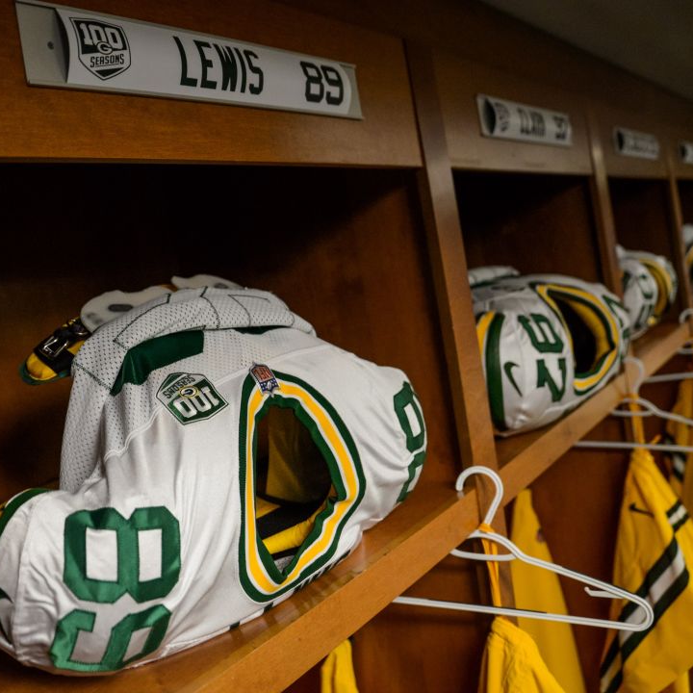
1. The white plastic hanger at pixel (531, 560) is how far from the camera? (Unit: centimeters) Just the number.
129.5
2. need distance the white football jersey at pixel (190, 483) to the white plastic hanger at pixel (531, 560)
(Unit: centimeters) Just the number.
59.5
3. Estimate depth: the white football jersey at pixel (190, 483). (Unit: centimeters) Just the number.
92.9
